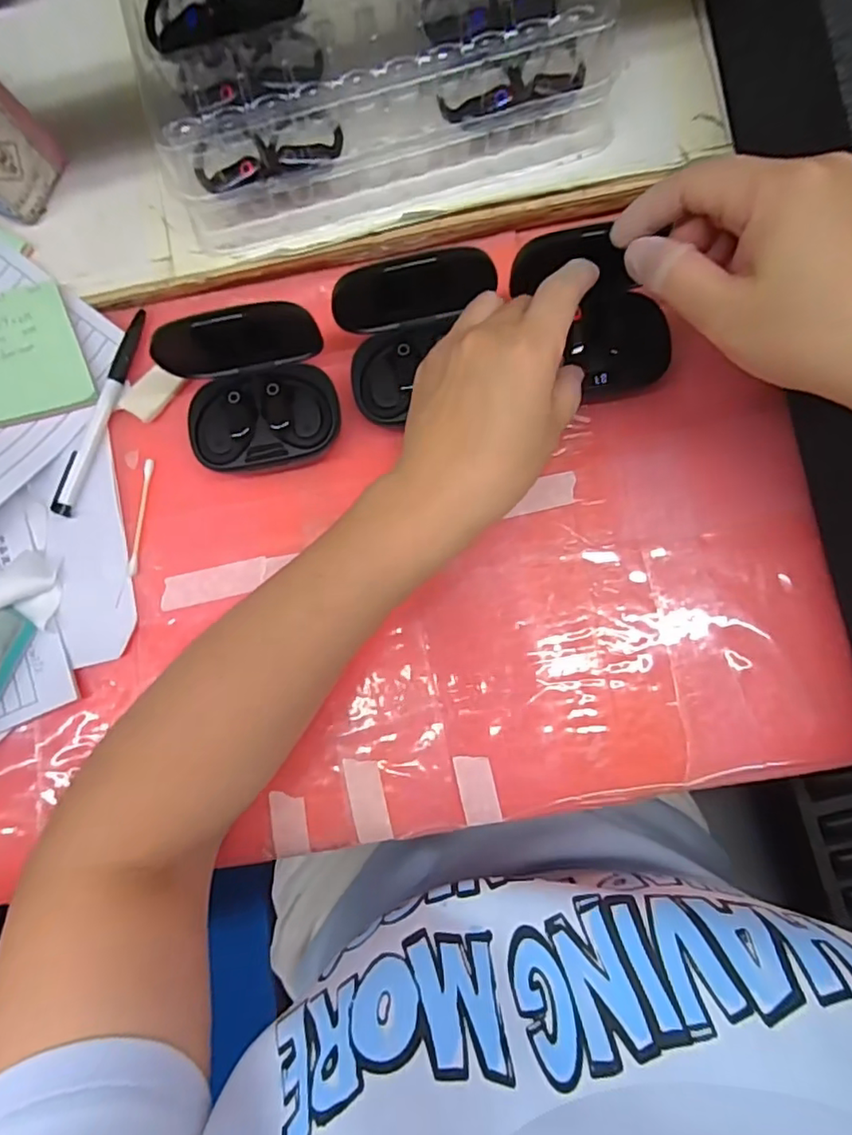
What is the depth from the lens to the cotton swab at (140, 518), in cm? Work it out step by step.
Edge pixels: (150, 458), (131, 578)
True span across the line of sight ~ 7.4 cm
Span in the image = sqrt((150 - 131)**2 + (578 - 458)**2) = 121 px
Focal length ~ 570 px
Distance from the camera = focal length * true span / span in the image = 570 * 7.4 / 121 = 34.9 cm
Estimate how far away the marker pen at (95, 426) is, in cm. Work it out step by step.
Edge pixels: (143, 310), (59, 515)
True span across the line of sight ~ 13.6 cm
Span in the image = sqrt((143 - 59)**2 + (515 - 310)**2) = 222 px
Distance from the camera = focal length * true span / span in the image = 570 * 13.6 / 222 = 34.9 cm
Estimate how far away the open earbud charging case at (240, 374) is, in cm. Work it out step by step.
Edge pixels: (155, 365), (316, 321)
True span across the line of sight ~ 9.3 cm
Span in the image = sqrt((316 - 155)**2 + (365 - 321)**2) = 167 px
Distance from the camera = focal length * true span / span in the image = 570 * 9.3 / 167 = 31.7 cm
